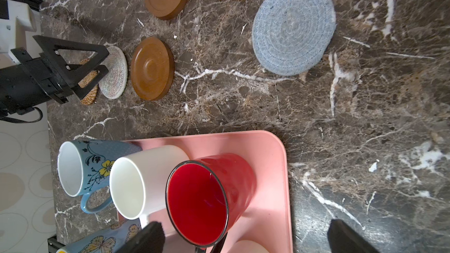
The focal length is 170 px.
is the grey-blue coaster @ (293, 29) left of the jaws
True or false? false
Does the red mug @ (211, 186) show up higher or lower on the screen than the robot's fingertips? higher
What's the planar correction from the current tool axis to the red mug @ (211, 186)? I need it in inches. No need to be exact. left: 2 inches; down: 4 inches
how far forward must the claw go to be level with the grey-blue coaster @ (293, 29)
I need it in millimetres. 186 millimetres
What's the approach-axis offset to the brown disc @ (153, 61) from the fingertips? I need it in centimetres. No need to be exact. 29 centimetres
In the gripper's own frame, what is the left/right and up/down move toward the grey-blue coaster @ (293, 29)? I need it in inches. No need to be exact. right: 2 inches; up: 4 inches
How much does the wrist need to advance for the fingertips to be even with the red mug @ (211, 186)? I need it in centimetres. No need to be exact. 14 centimetres
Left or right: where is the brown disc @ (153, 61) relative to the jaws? left
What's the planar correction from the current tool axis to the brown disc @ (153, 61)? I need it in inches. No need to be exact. left: 7 inches; up: 2 inches
